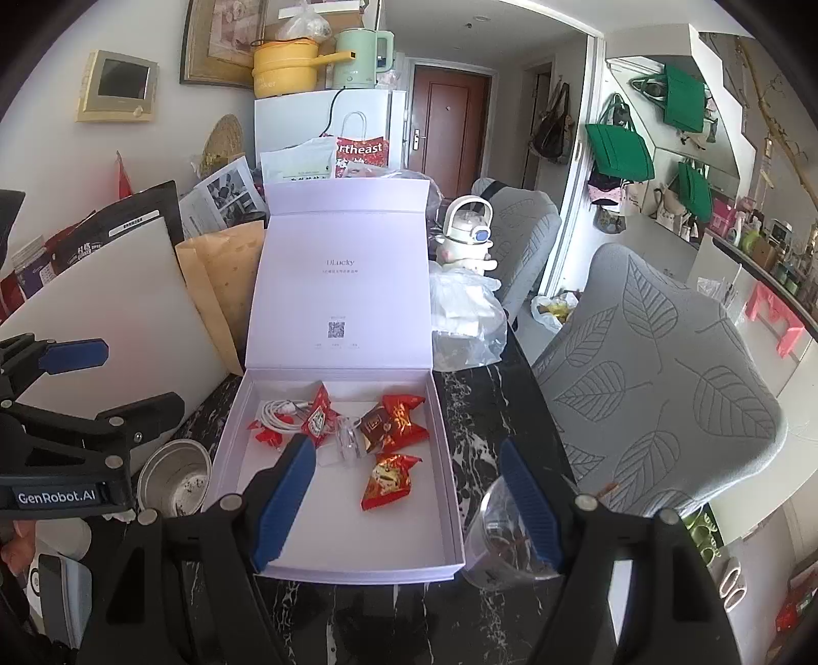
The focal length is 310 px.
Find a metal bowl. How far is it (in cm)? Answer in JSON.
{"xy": [174, 477], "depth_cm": 25.7}
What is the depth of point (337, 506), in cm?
28.1
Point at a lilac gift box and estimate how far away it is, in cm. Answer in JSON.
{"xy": [342, 315], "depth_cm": 36.3}
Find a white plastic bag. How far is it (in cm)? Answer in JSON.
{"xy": [467, 312], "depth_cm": 38.4}
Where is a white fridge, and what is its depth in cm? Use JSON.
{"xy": [288, 120], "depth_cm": 75.9}
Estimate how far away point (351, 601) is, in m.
0.210
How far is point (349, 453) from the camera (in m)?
0.325
